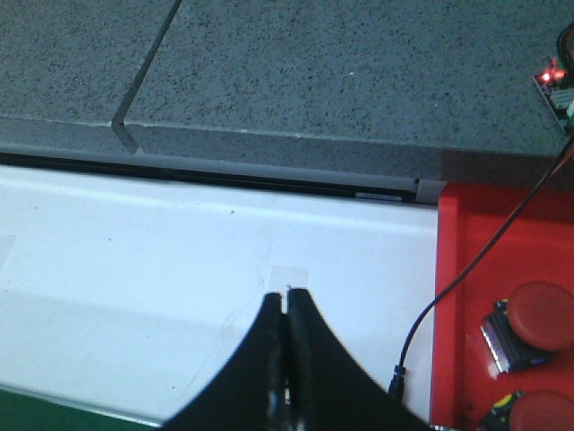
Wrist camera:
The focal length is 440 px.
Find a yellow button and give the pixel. I can't spot any yellow button.
Point to the red plastic tray. <466, 297>
